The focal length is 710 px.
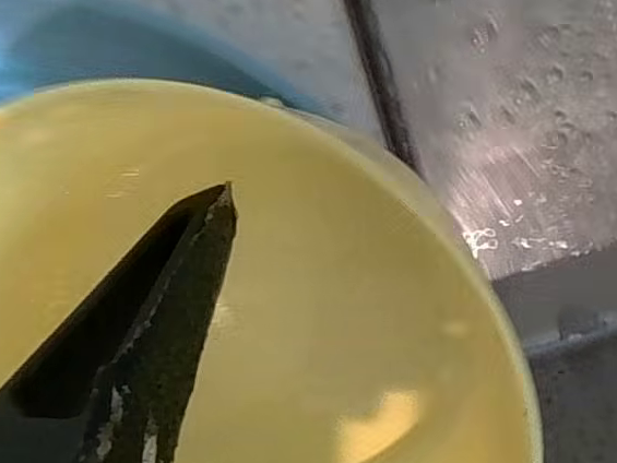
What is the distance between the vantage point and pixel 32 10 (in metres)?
0.172

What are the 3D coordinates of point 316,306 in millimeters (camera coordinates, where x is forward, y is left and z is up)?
(180, -2, -19)

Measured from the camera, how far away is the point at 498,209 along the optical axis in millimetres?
402

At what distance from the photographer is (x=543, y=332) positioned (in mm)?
407

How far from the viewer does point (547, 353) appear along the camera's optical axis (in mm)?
386

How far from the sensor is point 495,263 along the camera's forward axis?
0.406 meters

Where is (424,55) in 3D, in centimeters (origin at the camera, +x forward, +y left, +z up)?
(39.1, -6.4, 9.8)

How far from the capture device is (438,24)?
1.267 ft

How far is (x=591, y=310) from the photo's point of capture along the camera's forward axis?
403 millimetres

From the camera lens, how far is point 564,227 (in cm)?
39.9

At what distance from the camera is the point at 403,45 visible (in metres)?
0.391

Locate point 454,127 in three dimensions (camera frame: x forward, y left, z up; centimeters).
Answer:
(39.5, -8.3, 5.9)
